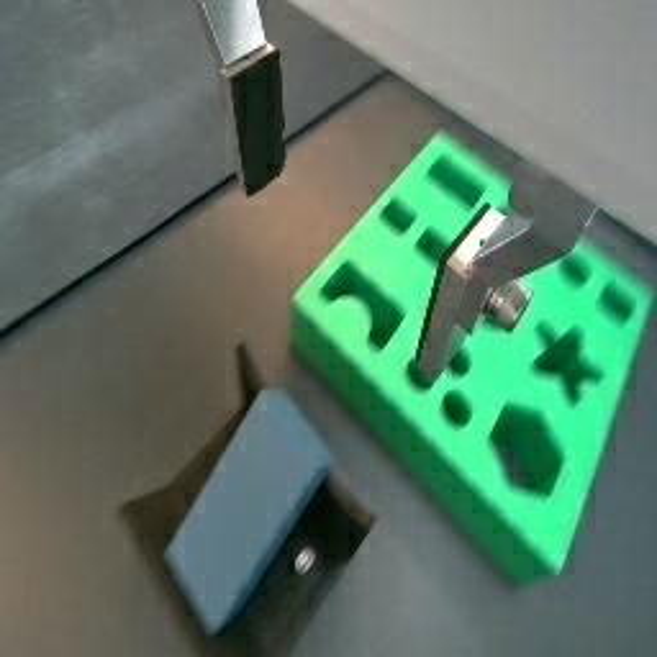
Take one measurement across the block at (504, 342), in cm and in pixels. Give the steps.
Actual span: about 24.0 cm
Opposite edges: (402, 459), (590, 245)
Span in the image = sqrt((590 - 402)^2 + (459 - 245)^2) = 285 px
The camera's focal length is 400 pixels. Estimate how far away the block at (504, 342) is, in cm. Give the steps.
Depth = focal length * actual span / span in the image = 400 * 24.0 / 285 = 33.7 cm
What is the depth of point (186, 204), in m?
0.40
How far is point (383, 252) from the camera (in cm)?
34.4
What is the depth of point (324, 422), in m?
0.33
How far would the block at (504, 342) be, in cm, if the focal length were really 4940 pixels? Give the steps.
Depth = focal length * actual span / span in the image = 4940 * 24.0 / 285 = 416.0 cm
